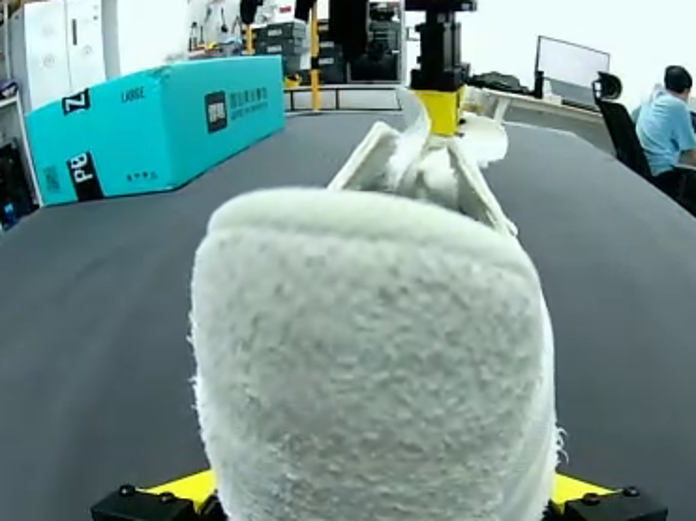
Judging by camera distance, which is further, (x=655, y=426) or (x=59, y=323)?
(x=59, y=323)

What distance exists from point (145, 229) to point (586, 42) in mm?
3366

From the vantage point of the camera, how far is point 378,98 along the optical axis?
303.3cm

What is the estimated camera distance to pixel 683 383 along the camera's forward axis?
0.152 metres

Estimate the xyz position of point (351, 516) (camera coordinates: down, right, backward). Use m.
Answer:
(0.040, 0.000, -0.053)

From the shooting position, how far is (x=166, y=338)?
20.4 cm

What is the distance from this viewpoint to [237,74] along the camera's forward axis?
0.558 meters

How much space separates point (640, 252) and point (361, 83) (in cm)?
260.0

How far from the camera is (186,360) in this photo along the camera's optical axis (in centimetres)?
18.8

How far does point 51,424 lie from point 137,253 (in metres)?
0.180

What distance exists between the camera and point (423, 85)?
220 mm

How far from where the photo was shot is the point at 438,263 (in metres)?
0.049

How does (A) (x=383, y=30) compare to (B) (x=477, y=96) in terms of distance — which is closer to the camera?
(A) (x=383, y=30)

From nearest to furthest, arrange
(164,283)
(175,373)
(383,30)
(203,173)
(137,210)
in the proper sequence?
(175,373)
(164,283)
(137,210)
(203,173)
(383,30)

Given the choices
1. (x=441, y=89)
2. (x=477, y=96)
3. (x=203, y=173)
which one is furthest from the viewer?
(x=477, y=96)

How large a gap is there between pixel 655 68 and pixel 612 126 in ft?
4.963

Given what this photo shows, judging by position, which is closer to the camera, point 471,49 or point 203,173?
point 203,173

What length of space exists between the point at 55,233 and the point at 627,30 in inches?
144.42

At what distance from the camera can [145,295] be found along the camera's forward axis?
9.64 inches

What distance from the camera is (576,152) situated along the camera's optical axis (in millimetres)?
660

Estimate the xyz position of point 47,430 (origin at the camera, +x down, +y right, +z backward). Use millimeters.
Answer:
(76, -154, -143)

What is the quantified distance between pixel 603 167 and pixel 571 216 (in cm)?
32.4

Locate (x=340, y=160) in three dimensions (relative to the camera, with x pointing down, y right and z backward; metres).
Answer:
(-0.135, -0.011, -0.521)
